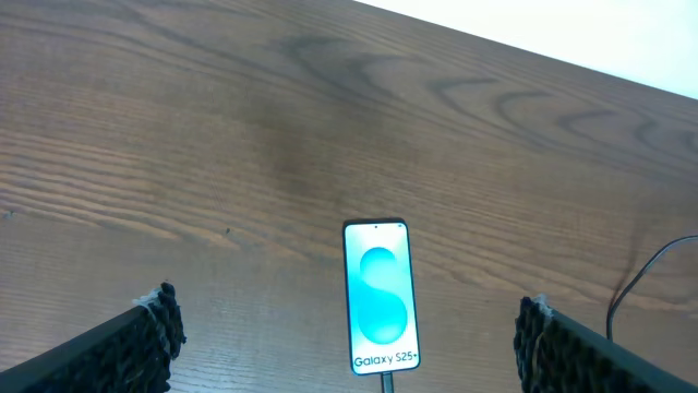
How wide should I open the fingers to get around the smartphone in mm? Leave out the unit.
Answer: 75
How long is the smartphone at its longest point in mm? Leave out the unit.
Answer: 160
